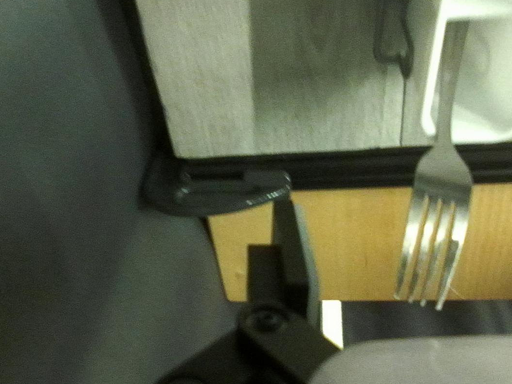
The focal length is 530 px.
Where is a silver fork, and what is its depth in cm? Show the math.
Pixel: (440, 204)
Edges: (420, 160), (468, 168)
Size in the image = sqrt((468 - 420)**2 + (168 - 160)**2) = 49 px
True size ~ 1.8 cm
Depth = focal length * true size / size in the image = 530 * 1.8 / 49 = 19.5 cm
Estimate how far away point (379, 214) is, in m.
0.388
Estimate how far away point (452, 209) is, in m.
0.205
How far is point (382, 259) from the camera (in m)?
0.416
